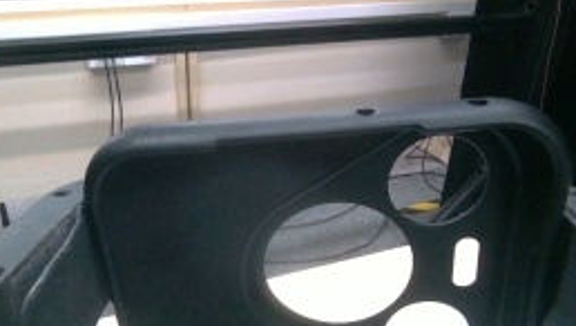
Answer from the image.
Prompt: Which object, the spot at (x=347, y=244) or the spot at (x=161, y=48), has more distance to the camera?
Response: the spot at (x=347, y=244)

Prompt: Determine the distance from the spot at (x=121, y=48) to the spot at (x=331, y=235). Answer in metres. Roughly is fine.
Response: 1.0 m

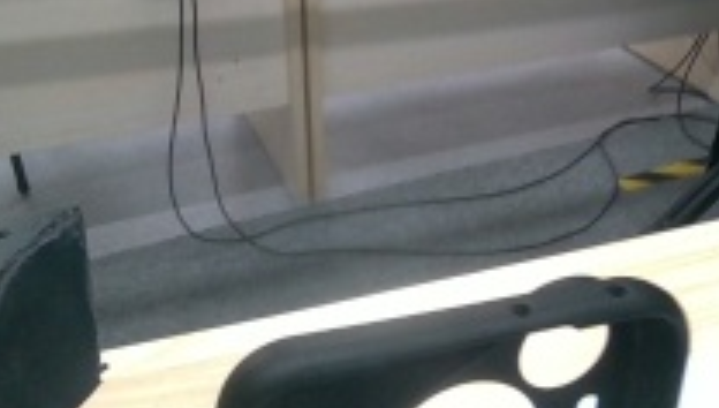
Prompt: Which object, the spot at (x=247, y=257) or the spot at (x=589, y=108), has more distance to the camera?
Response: the spot at (x=589, y=108)

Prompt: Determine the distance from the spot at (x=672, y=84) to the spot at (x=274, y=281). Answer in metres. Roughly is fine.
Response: 1.4 m

